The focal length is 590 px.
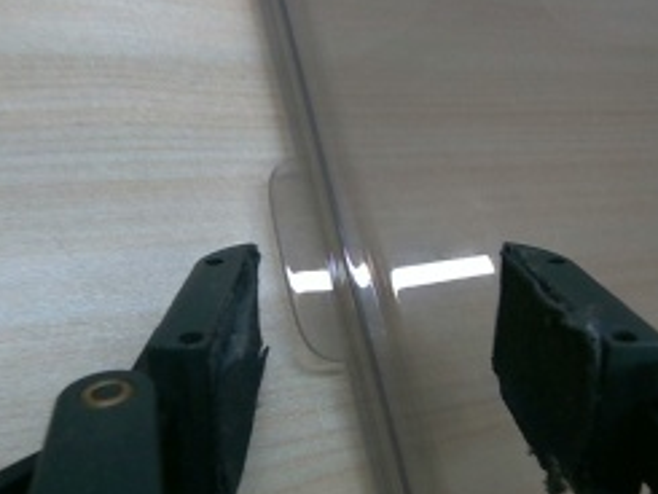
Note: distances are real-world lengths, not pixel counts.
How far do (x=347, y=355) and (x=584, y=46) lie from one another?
5.62 inches

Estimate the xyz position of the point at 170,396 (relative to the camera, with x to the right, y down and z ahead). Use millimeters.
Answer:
(-18, 17, 67)

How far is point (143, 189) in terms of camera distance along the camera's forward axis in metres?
0.14

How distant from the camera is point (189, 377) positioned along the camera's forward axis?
0.07m

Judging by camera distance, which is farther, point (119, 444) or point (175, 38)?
point (175, 38)

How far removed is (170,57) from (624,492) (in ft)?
0.45

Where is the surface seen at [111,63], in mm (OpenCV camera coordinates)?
(-55, -47, 147)

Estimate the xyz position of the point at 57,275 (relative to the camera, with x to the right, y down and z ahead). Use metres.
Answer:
(-0.058, 0.006, 0.126)

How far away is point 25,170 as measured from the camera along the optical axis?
0.431 ft

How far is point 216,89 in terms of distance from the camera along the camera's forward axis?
0.503 ft

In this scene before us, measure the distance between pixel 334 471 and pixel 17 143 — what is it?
4.05 inches

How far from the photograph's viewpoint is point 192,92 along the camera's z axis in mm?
151

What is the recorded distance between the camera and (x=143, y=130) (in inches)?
5.66

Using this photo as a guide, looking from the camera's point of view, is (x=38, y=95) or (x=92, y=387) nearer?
(x=92, y=387)

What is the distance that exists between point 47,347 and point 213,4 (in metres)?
0.10

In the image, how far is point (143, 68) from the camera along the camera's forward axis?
0.15 m

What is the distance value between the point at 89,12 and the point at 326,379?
11.2 centimetres

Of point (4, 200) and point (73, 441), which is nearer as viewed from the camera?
point (73, 441)

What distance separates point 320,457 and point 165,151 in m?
0.08

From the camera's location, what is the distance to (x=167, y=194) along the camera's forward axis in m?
0.14

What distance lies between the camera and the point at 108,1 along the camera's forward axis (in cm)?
15.4
